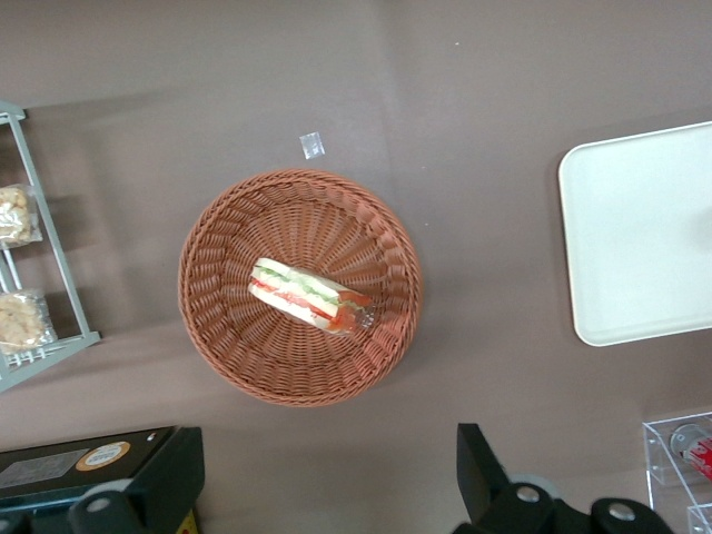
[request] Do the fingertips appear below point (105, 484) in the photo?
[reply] no
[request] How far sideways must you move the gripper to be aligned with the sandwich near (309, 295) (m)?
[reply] left: 0.041 metres
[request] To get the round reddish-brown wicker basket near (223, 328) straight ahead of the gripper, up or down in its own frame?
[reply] down
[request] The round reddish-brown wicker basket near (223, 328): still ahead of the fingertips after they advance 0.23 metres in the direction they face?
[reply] yes
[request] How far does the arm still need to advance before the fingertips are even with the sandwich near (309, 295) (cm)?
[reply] 31.4 centimetres
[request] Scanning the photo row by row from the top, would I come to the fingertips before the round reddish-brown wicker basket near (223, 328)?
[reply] no
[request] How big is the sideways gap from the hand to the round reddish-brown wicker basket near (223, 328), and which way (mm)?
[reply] left: 164 millimetres
